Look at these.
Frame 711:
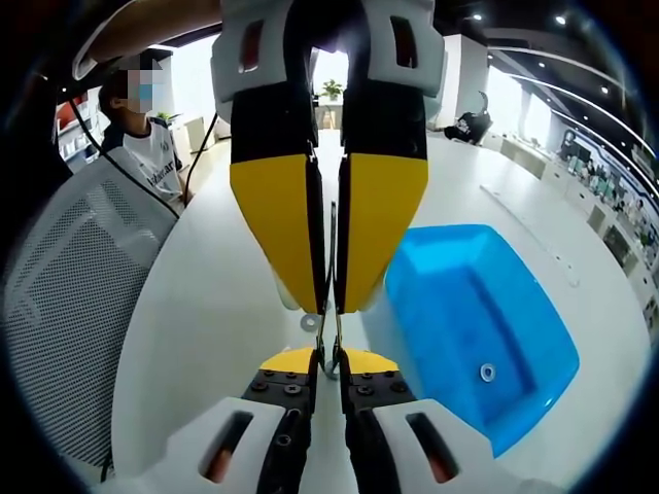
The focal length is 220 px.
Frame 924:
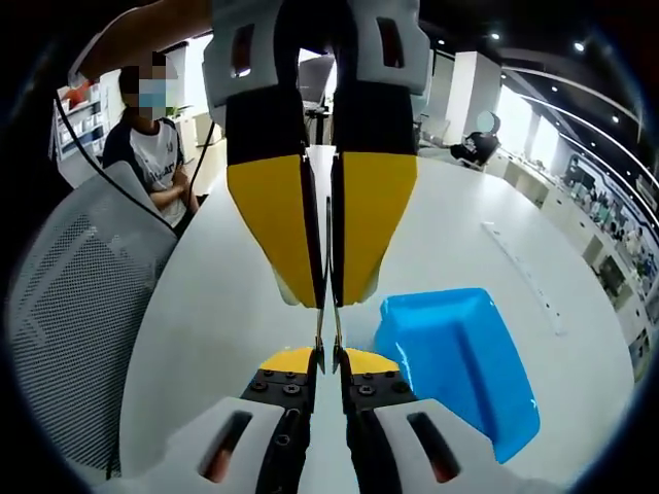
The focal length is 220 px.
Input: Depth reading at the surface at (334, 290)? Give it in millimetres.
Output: 69
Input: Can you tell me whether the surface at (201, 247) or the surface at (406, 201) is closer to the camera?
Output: surface at (406, 201)
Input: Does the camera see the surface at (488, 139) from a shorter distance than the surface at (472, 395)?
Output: no
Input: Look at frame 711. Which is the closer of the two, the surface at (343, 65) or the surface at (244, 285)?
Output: surface at (244, 285)
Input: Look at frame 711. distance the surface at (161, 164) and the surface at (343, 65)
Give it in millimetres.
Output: 3321
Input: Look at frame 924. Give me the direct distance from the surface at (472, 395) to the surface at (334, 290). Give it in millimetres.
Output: 198
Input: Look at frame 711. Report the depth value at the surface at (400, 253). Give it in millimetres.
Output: 144
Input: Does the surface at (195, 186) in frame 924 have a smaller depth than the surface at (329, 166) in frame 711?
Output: no
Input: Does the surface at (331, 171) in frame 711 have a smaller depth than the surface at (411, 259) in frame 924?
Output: no
